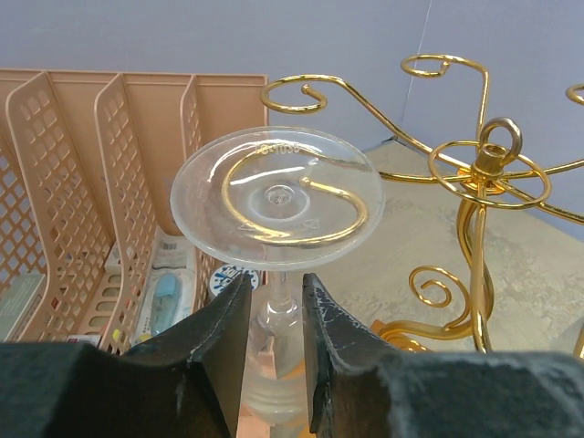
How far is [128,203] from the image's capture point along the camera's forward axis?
407mm

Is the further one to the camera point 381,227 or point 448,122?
point 448,122

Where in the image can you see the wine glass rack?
(484, 164)

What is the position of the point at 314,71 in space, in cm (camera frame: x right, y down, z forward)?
(3.3, -28.1, 66.2)

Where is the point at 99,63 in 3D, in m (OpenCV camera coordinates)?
(-0.254, -0.205, 0.454)

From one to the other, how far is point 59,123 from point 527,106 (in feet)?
2.482

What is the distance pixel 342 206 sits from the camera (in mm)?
115

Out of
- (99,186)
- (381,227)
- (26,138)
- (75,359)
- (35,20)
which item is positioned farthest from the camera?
(381,227)

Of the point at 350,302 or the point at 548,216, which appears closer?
the point at 350,302

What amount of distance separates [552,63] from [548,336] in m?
0.458

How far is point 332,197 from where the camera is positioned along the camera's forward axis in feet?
0.385

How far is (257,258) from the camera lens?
0.319 feet

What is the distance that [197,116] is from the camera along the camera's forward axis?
40.8 cm

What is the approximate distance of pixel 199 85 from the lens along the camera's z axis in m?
0.397

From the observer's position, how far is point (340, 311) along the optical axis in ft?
0.331

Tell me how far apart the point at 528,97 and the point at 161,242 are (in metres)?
0.691

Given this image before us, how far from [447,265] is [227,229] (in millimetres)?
533

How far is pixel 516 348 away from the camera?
1.494 ft
